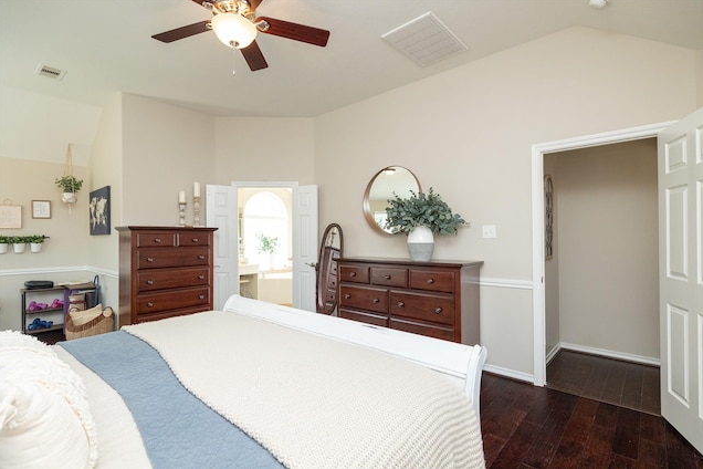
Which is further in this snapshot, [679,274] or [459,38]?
[459,38]

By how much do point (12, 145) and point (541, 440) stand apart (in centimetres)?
596

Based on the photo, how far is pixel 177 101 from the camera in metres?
4.03

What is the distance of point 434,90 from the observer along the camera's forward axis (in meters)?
3.51

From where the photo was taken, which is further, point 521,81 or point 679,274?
point 521,81

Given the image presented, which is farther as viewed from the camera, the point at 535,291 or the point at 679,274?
the point at 535,291

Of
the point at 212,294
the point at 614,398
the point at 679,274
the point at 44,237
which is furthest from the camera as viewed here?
the point at 44,237

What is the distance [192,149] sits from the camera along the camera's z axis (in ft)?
14.3

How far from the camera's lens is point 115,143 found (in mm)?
3908

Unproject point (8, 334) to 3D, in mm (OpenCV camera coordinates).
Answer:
(-1171, 341, 1218)

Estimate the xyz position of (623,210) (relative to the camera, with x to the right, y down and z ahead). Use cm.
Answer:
(269, -24, 353)

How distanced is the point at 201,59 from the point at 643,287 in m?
4.60

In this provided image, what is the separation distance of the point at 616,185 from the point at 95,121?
591 centimetres

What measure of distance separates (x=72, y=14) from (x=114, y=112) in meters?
1.60

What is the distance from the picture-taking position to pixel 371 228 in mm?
4043

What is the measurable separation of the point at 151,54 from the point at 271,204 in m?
3.76

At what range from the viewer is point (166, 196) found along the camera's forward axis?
4.11m

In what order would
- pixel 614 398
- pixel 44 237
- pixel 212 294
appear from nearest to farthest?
pixel 614 398, pixel 212 294, pixel 44 237

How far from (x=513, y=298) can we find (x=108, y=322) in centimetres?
408

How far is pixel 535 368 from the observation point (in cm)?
288

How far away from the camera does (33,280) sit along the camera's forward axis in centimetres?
442

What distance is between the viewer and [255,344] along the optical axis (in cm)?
156

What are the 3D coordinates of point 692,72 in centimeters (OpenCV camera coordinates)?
(220, -104, 230)
